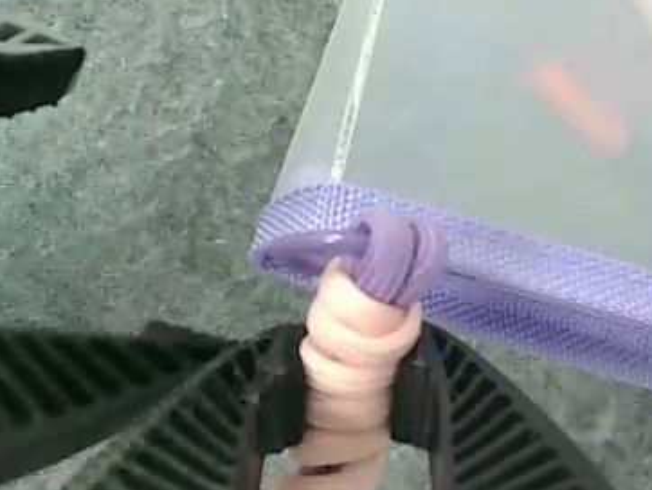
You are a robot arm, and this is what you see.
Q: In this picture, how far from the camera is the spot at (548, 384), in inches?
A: 10 in
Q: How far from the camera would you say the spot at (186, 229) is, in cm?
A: 27 cm
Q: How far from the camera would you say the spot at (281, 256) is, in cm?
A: 17 cm
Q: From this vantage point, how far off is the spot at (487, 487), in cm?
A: 10 cm
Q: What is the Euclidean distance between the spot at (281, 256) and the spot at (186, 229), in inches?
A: 4 in
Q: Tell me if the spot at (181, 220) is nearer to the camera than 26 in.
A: Yes
